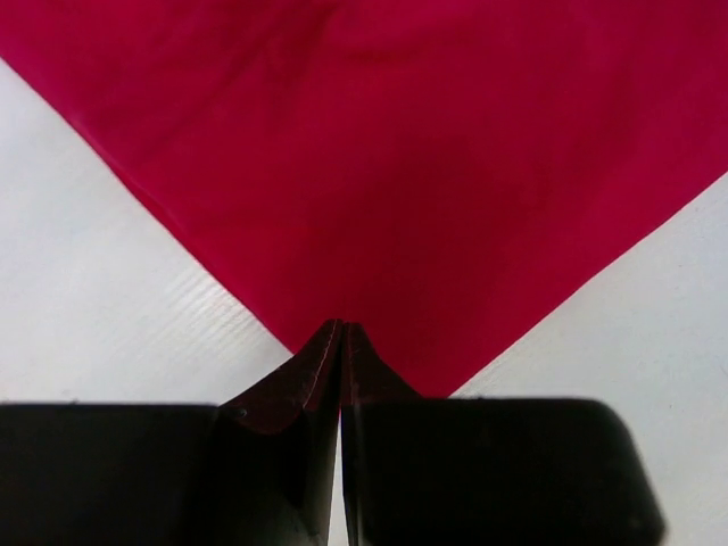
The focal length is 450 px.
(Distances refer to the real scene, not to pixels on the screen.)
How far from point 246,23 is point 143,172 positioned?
6.8 cm

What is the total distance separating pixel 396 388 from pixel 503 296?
0.108 meters

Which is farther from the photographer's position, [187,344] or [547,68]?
[187,344]

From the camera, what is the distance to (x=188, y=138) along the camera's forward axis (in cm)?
17.2

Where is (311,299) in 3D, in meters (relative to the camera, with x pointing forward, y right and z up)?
(0.184, -0.020, -0.008)

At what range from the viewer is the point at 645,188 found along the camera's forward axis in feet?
0.574

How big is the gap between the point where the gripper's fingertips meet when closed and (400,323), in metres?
0.041

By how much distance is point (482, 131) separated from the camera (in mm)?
171

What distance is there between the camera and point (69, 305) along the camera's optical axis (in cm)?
19.1

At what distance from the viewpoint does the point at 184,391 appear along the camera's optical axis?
0.650 ft

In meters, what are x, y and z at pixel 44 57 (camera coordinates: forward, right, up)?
(0.166, -0.119, 0.084)

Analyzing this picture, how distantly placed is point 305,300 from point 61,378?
11.7 centimetres

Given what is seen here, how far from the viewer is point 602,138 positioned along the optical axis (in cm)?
17.1

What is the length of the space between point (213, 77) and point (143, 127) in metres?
0.034

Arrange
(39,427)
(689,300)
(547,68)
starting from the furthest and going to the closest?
(689,300), (547,68), (39,427)

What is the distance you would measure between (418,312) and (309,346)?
0.250 ft

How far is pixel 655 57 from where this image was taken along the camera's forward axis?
16.5 cm

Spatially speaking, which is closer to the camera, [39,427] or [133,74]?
[39,427]

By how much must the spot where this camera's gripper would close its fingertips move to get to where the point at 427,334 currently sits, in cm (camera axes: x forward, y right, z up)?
(3.5, 3.4, -0.6)

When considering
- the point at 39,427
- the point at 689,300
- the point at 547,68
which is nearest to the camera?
the point at 39,427

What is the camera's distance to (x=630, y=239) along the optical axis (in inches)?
7.08

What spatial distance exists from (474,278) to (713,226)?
0.342 feet

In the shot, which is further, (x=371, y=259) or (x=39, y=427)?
(x=371, y=259)

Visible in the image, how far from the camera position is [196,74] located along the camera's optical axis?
0.547ft

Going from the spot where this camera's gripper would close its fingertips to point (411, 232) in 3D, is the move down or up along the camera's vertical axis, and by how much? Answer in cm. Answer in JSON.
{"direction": "up", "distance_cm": 3.6}

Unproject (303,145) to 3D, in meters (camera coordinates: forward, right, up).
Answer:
(0.173, -0.022, 0.052)

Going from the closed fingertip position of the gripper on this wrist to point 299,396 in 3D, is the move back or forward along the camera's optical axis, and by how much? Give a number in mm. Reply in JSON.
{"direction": "back", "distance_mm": 66}
